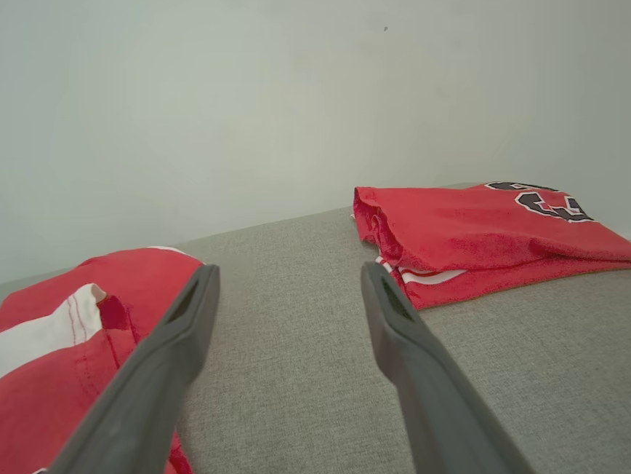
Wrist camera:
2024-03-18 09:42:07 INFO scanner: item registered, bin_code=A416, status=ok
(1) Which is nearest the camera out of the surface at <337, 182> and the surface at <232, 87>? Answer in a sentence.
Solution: The surface at <232, 87> is closest.
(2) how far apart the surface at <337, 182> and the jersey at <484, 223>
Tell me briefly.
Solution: Somewhere around 0.329 m.
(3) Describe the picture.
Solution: Two gripper fingers reach over a grey surface with red fabric items on the left and right, in front of a plain wall.
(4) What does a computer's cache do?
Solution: It keeps frequently used data close at hand so it can be accessed faster.
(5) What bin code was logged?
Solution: A416
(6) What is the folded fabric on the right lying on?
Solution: on a grey cloth-like surface
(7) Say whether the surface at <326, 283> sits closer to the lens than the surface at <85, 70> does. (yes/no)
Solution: yes
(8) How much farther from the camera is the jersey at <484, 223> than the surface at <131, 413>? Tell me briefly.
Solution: 0.250 m more distance.
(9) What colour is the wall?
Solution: The wall is a pale greyish white.
